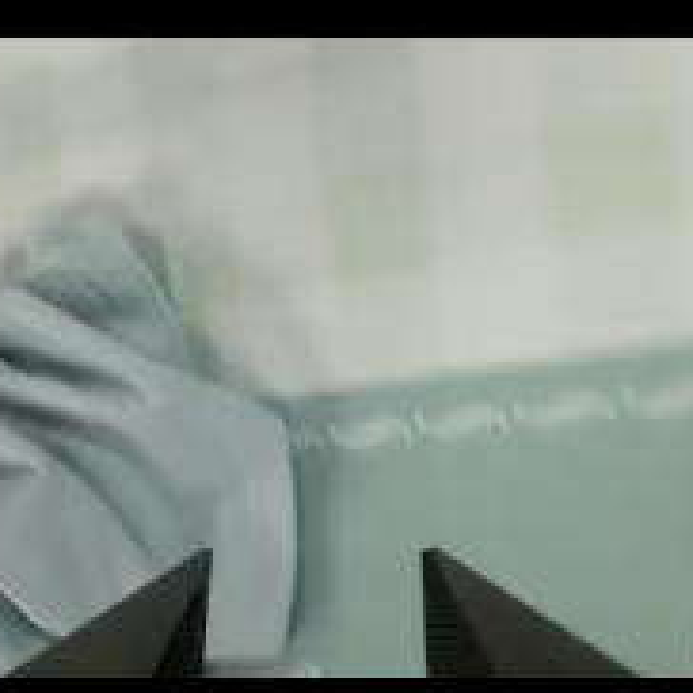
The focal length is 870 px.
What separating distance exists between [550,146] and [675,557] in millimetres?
147

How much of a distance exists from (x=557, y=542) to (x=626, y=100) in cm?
15.2

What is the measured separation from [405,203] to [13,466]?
19.1 cm

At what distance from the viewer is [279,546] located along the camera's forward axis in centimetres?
34.0

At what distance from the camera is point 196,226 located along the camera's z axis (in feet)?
1.213

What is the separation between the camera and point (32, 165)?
0.402 meters

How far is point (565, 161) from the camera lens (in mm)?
310

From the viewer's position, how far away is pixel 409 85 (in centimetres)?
33.3

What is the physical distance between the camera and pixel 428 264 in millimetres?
330

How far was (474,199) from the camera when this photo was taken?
1.059ft

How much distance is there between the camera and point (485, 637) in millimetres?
147

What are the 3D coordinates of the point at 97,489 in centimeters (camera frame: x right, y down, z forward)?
(-10.3, 5.9, 35.3)

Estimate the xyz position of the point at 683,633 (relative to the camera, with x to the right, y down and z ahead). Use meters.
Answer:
(0.113, 0.097, 0.293)

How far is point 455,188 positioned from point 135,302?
13.8 cm

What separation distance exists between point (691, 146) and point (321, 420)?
0.163m

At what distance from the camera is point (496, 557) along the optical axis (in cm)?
31.7

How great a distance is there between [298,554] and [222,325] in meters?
0.100

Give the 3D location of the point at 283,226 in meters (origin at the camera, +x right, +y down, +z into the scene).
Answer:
(-0.025, -0.048, 0.354)
